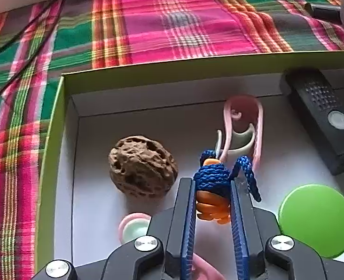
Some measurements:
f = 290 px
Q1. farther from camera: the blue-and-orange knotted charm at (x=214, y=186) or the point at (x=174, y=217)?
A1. That's the blue-and-orange knotted charm at (x=214, y=186).

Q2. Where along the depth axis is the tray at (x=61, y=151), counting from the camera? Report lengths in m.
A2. The depth is 0.137m.

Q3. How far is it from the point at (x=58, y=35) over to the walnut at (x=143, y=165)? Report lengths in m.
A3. My estimate is 0.182m.

